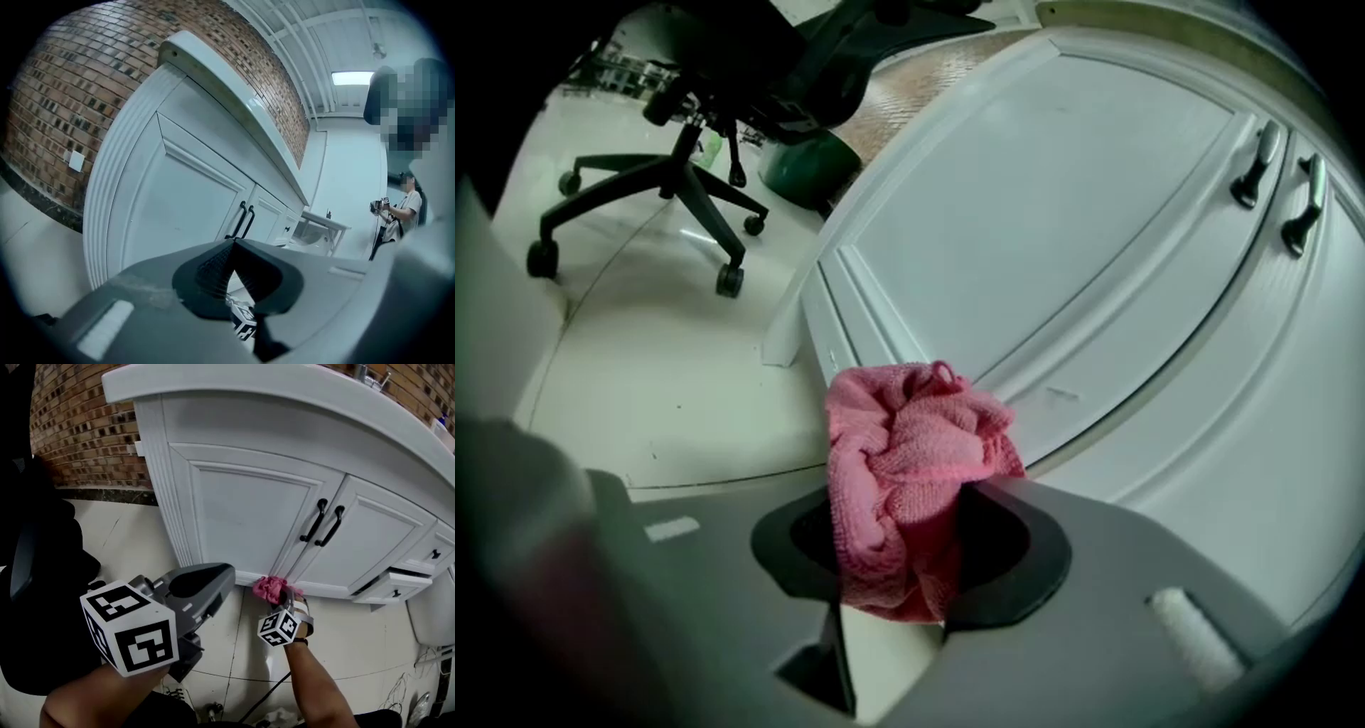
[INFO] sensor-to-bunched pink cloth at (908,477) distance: 0.07 meters.
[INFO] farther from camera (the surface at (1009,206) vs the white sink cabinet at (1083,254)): The surface at (1009,206).
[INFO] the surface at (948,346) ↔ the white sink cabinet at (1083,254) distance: 0.09 meters.
